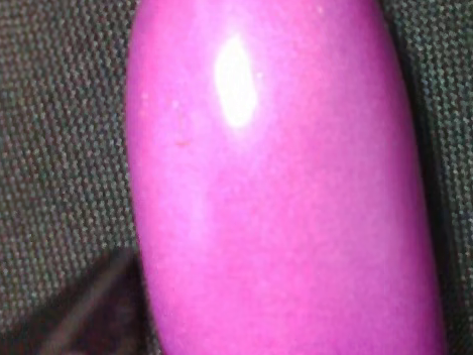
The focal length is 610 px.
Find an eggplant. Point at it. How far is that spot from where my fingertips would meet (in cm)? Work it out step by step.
Where the fingertips would meet: at (334, 282), depth: about 12.0 cm
Eggplant: at (279, 169), depth: about 8.5 cm
Forward = object depth - fingertip depth = 8.5 - 12.0 = -3.5 cm
Right of the fingertips: about -0.8 cm
Down from the fingertips: about -2.4 cm
Total distance = sqrt(forward^2 + right^2 + down^2) = sqrt((-3.5)^2 + (-0.8)^2 + (-2.4)^2) = 4.3 cm
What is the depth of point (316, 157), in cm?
8.5
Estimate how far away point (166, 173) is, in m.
0.090
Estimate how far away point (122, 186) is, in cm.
13.0
